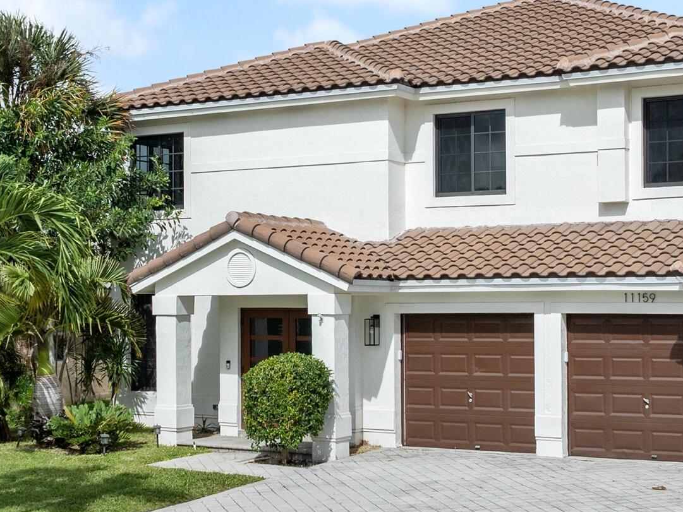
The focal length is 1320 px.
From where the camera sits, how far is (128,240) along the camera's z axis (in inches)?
989

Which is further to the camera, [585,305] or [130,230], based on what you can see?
[130,230]

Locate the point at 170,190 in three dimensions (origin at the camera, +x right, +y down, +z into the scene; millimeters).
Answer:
(-3365, -1303, 25907)

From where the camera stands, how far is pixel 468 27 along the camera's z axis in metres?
25.9

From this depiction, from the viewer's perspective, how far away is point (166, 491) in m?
18.7

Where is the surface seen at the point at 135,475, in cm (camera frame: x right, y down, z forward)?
(-308, 326, 1993)

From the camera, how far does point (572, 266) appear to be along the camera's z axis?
20380mm

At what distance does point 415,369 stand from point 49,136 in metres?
8.06

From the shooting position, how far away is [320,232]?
23.2m

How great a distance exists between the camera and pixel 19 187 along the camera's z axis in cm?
1535

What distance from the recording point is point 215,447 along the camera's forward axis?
2282 centimetres

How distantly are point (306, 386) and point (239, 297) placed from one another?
3.50m

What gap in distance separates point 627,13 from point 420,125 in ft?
14.7

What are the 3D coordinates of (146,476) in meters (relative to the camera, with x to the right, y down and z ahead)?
(-2.90, 3.27, 19.90)

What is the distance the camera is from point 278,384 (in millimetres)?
20543

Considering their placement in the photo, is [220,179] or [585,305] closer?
[585,305]

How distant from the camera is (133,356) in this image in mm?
25078

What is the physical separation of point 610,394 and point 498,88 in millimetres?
5531

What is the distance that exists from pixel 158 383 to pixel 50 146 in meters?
4.92

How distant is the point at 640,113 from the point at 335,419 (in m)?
7.10

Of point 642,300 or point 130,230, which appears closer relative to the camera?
point 642,300
